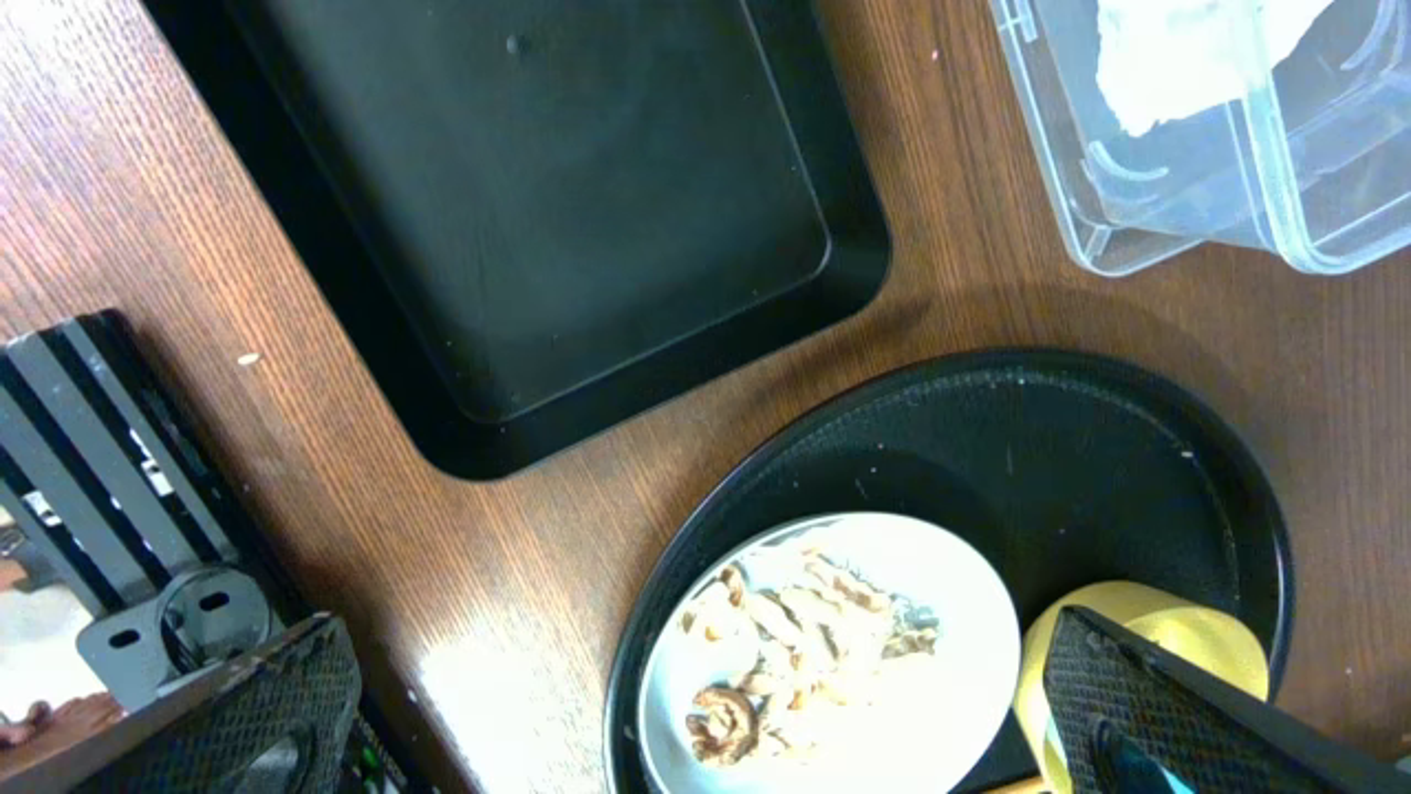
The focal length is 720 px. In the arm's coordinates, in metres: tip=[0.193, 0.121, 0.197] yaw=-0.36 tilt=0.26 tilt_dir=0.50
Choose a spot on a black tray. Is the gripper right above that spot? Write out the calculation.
Black tray: pixel (561, 173)
Spot straight below the gripper: (617, 350)
Error right in the picture ≈ -0.020 m
Error up in the picture ≈ 0.069 m
Picture right, in the arm's axes = (cos(yaw), sin(yaw)) = (cos(-0.36), sin(-0.36)) = (0.936, -0.352)
Picture up, in the arm's axes = (-sin(yaw), cos(yaw)) = (0.352, 0.936)
Move = error right × picture right + error up × picture up = -0.020 × (0.936, -0.352) + 0.069 × (0.352, 0.936) = (0.006, 0.072) m
Goal = tip + move = (0.193, 0.121) + (0.006, 0.072) = (0.199, 0.193) m
Length of the move = √(0.006² + 0.072²) = 0.072 m
Lined up (within 0.02 m)? 0.072 ≥ 0.02, so no
